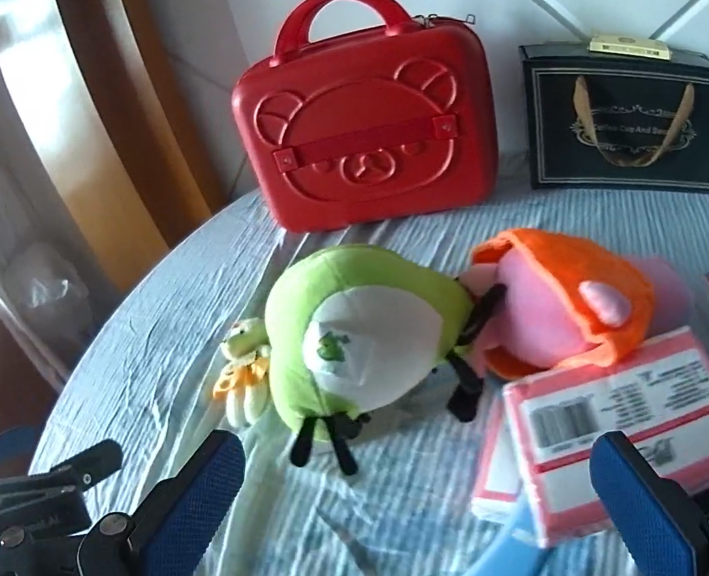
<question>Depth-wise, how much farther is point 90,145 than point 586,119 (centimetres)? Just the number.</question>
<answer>27.7</answer>
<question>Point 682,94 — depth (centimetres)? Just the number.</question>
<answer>34.2</answer>
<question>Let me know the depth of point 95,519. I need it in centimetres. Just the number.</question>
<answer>32.2</answer>
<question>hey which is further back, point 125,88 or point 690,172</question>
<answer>point 125,88</answer>
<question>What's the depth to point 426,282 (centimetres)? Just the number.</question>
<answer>23.3</answer>
